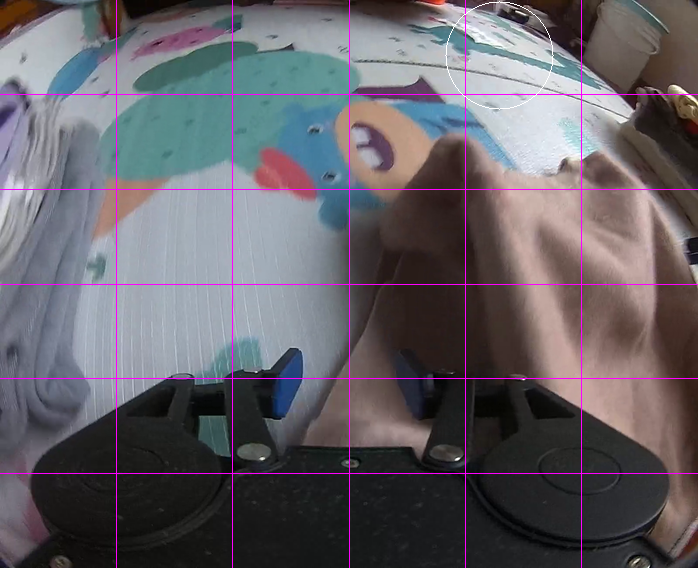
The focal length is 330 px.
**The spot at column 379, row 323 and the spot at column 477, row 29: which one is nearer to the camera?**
That would be the spot at column 379, row 323.

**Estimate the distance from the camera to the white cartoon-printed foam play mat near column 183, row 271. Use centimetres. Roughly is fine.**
22 cm.

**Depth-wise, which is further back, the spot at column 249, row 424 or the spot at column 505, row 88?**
I'd go with the spot at column 505, row 88.

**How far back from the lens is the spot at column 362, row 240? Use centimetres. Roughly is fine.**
Looks like 25 cm.

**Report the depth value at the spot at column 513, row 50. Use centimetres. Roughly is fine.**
61 cm or so.

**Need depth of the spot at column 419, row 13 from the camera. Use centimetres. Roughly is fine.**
66 cm or so.

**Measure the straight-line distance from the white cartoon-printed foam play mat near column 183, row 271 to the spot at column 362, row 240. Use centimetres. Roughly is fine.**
Looks like 14 cm.

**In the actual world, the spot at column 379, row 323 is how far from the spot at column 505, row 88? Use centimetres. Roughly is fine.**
Straight line: 51 cm.

